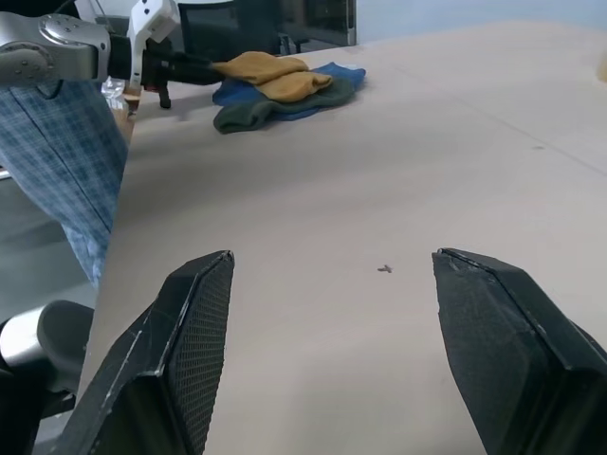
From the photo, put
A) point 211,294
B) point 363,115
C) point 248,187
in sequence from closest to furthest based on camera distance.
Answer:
point 211,294 → point 248,187 → point 363,115

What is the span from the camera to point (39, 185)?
0.78 metres

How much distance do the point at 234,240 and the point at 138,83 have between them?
311mm

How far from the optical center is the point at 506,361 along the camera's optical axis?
0.213 feet

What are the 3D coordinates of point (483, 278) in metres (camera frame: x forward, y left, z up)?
(0.075, -0.037, -0.010)

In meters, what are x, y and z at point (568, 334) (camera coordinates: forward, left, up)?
(0.061, -0.044, -0.017)

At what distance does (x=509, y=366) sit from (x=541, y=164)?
29.3 cm

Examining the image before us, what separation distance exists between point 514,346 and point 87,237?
955mm

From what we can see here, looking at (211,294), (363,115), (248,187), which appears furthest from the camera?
(363,115)

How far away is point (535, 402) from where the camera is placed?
0.06 metres

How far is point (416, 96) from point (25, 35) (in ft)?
1.40

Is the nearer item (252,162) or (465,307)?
(465,307)

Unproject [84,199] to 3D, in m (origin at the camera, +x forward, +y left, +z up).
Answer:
(0.822, 0.473, 0.065)

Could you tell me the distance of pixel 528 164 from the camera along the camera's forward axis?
0.988 ft

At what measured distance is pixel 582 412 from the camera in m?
0.06

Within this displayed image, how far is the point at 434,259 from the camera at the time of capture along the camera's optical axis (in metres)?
0.10

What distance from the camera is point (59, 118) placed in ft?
2.32

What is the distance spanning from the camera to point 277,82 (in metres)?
0.47

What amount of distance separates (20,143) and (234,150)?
566 millimetres

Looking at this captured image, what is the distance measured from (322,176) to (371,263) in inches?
4.52

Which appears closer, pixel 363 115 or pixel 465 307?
pixel 465 307

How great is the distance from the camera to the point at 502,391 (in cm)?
6.7

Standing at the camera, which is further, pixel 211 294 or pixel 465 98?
pixel 465 98
